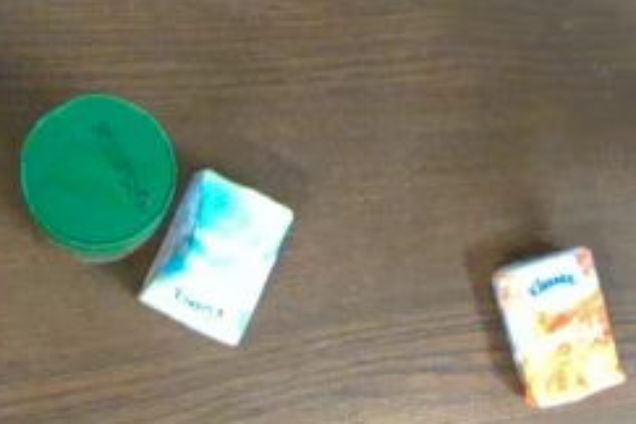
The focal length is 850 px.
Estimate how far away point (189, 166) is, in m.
0.455
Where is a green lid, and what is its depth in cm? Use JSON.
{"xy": [98, 166], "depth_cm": 36.3}
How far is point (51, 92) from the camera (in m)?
0.446
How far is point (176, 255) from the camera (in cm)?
41.6
